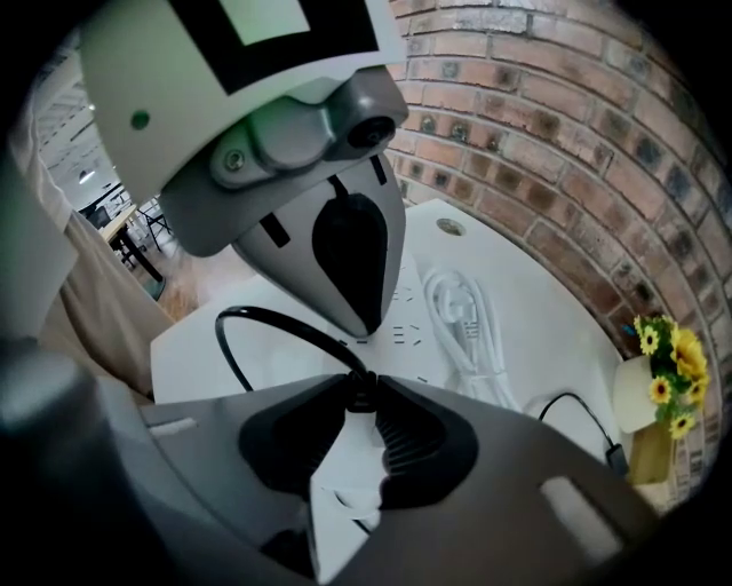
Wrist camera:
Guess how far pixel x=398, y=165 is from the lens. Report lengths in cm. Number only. 40.2
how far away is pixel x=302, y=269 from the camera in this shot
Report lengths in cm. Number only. 9.0
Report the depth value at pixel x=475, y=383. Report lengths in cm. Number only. 11.6
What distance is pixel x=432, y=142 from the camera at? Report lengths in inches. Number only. 11.8
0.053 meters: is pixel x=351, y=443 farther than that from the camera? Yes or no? Yes
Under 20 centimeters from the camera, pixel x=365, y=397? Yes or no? Yes
